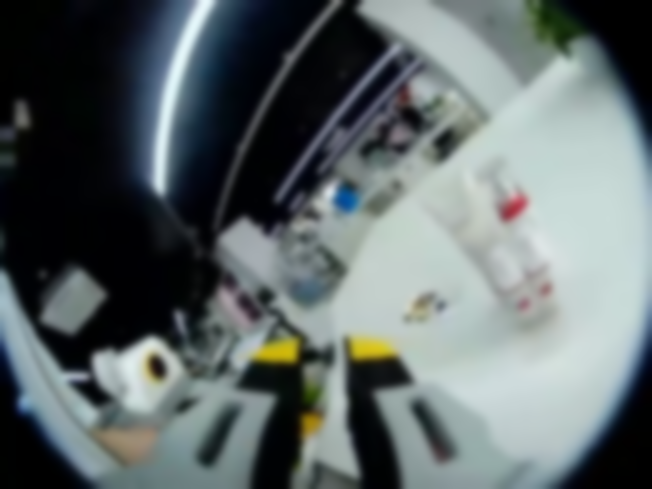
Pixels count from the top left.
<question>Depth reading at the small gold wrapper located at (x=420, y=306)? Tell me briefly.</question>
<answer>Depth: 36.3 cm.</answer>
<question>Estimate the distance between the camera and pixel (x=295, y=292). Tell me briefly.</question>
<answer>Close to 385.5 cm.</answer>
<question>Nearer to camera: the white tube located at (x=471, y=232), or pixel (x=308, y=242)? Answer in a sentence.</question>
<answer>The white tube located at (x=471, y=232) is closer to the camera.</answer>
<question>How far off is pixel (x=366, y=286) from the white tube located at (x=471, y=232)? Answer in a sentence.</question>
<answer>That's roughly 49.8 cm.</answer>
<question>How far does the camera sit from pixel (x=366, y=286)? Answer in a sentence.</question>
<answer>It's 65.3 cm away.</answer>
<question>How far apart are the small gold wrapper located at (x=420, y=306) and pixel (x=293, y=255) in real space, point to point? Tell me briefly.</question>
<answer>Somewhere around 369.8 cm.</answer>
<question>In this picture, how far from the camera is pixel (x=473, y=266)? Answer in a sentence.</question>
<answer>Pixel (x=473, y=266) sits about 30.6 cm away.</answer>
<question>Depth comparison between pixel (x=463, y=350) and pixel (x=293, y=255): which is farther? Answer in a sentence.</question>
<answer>Pixel (x=293, y=255) is the farther one.</answer>
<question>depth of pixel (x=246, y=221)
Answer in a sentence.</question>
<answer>Pixel (x=246, y=221) sits about 512.1 cm away.</answer>
